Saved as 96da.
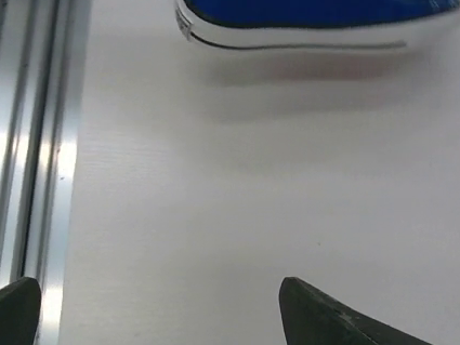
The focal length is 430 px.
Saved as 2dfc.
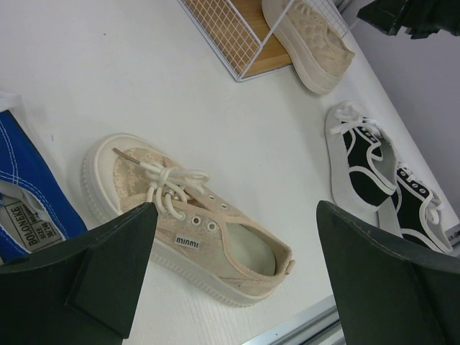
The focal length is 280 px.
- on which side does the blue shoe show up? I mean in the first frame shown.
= right
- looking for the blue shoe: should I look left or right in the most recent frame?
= left
